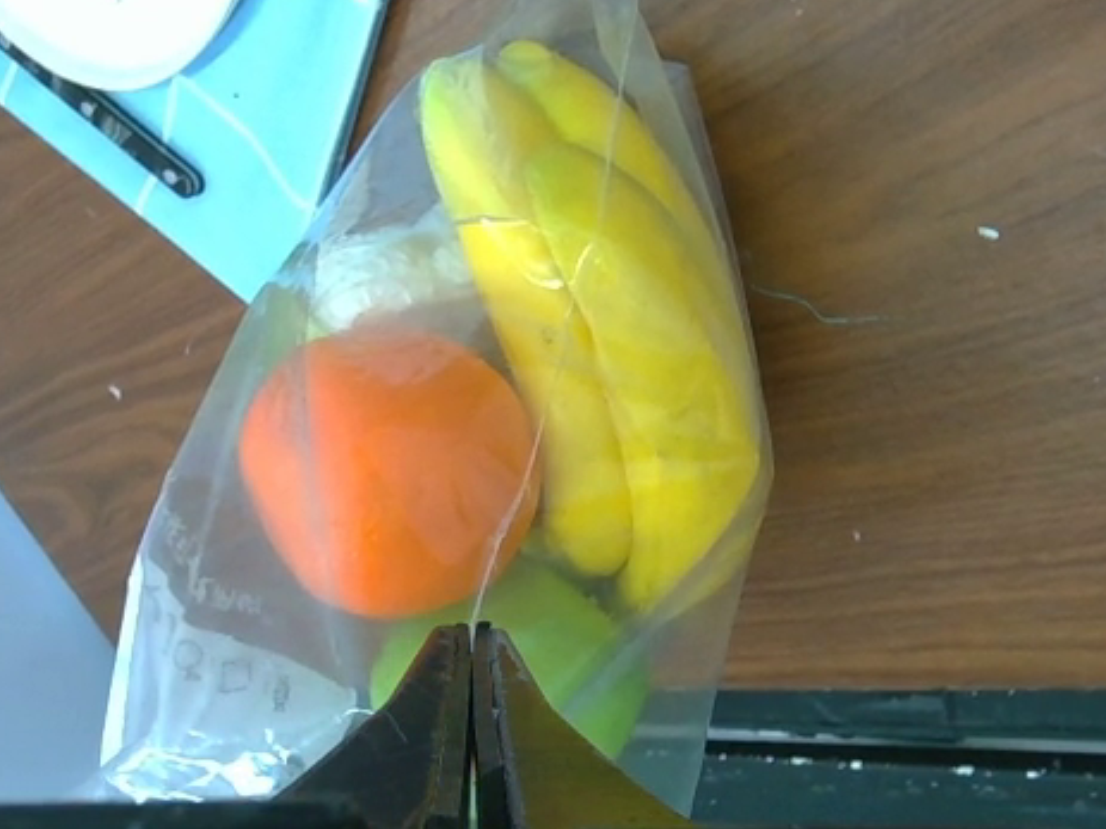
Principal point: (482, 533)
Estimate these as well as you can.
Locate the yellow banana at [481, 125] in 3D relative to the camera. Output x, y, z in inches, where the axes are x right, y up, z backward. (0.0, 4.1, -9.4)
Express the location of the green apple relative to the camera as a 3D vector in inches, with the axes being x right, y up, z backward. (0.8, -1.0, -9.7)
